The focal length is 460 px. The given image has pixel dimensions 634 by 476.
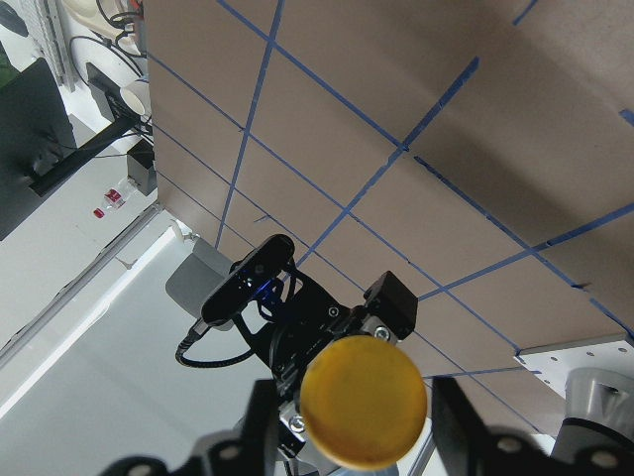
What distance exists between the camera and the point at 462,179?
25.09 inches

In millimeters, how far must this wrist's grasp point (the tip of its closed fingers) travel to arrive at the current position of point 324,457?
123

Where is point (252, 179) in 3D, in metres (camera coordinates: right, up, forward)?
(-0.145, 0.126, 1.001)

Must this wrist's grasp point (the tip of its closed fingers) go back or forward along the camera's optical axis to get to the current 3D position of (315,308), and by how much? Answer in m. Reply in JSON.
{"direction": "forward", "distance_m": 0.164}

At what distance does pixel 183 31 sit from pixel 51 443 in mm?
2064

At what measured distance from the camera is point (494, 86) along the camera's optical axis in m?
0.50

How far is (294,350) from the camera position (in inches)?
12.46

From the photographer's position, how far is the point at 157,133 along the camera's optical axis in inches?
43.46

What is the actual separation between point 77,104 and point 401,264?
111.5 cm

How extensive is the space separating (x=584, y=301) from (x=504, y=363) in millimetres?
330

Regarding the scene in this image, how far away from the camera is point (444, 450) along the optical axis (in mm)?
148

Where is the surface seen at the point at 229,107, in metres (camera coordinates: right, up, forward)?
(-0.163, 0.237, 0.838)

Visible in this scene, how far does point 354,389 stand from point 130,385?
7.627ft

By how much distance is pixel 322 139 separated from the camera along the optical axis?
0.75 m

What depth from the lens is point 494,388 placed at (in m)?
1.08

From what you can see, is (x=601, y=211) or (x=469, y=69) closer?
(x=469, y=69)

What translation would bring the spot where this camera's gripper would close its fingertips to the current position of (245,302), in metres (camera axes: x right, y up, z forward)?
(-0.067, 0.009, 0.186)

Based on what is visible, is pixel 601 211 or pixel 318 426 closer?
pixel 318 426

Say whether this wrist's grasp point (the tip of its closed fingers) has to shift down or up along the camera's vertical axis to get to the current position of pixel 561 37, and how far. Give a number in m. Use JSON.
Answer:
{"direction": "up", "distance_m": 0.244}

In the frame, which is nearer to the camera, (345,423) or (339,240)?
(345,423)

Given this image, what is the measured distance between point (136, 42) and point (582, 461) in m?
1.02

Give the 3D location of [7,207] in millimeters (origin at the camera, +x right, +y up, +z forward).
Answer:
(-775, 75, 1141)

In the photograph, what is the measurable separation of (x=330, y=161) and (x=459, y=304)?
378 mm

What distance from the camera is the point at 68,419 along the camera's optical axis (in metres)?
2.10

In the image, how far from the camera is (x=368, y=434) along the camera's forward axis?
0.459 ft

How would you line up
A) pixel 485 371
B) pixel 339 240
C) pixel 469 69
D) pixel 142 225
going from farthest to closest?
pixel 142 225 > pixel 485 371 > pixel 339 240 > pixel 469 69

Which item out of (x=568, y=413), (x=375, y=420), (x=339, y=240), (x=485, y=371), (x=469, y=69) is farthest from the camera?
(x=485, y=371)
